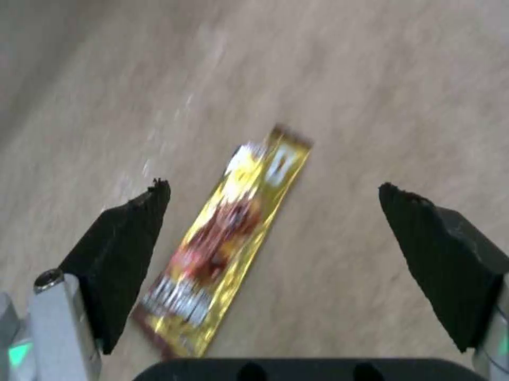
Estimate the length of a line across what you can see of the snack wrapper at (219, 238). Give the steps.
Actual size ≈ 7.1 cm
Endpoints: (193, 224), (253, 258)
Apparent size = √((253 - 193)² + (258 - 224)²) = 69 px
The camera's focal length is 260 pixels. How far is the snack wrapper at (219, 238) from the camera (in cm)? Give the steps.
Depth = focal length · actual size / apparent size = 260 · 7.1 / 69 = 26.8 cm
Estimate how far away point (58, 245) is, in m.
0.275
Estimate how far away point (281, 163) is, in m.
0.282
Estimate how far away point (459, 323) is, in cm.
8.0
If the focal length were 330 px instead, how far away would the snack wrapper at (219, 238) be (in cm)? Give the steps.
Depth = focal length · actual size / apparent size = 330 · 7.1 / 69 = 34.0 cm
